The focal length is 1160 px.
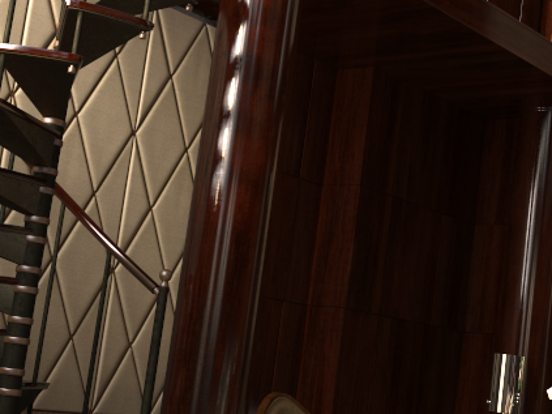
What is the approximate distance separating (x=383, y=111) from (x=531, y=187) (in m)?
0.85

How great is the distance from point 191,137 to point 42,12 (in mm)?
901

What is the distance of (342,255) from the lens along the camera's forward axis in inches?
224

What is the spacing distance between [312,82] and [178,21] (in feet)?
2.98

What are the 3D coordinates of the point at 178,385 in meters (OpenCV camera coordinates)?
(-0.33, 0.62, 4.07)

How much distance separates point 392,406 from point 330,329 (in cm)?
58

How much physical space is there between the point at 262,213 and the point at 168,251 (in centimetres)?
104

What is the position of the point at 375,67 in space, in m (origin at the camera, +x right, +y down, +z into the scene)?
(0.50, -0.70, 5.79)

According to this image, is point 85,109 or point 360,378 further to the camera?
point 360,378

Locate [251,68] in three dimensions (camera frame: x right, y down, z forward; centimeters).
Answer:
(-9, -50, 421)

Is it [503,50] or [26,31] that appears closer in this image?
[26,31]

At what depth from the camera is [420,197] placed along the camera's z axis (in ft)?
19.9

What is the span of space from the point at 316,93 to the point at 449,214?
1.06 m

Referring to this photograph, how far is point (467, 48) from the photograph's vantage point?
17.3 ft

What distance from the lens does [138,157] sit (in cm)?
500

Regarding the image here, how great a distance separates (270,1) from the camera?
13.9 feet

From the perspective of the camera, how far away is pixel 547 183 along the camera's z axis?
579cm

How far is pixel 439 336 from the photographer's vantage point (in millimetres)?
6192

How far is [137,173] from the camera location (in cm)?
499

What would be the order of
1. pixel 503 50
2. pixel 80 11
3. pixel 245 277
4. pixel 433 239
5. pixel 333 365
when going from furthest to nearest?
pixel 433 239, pixel 333 365, pixel 503 50, pixel 245 277, pixel 80 11

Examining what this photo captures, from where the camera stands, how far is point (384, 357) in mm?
5831

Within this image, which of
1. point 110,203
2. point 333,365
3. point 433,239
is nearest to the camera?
point 110,203

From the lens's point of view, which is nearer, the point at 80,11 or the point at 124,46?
the point at 80,11
